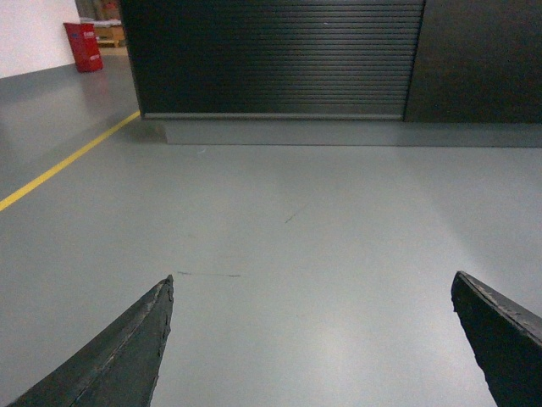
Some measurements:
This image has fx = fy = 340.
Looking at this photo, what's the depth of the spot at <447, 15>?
1.38 m
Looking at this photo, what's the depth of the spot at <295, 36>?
1.48 m
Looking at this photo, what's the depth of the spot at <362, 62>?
1.52 m
